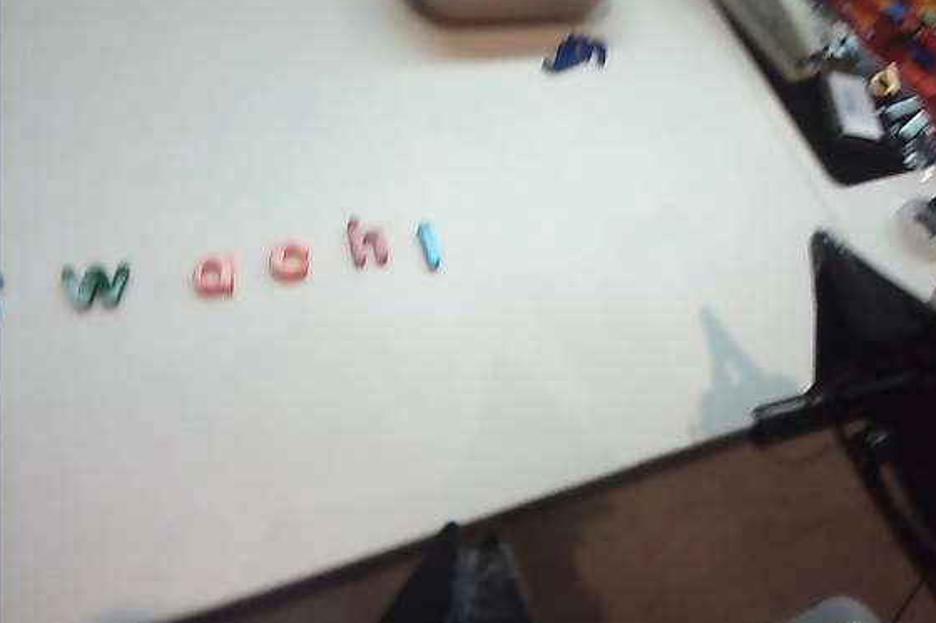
The lateral correction needed for the green letter at pixel 94,284 is to the left.
The green letter at pixel 94,284 is at a depth of 407mm.
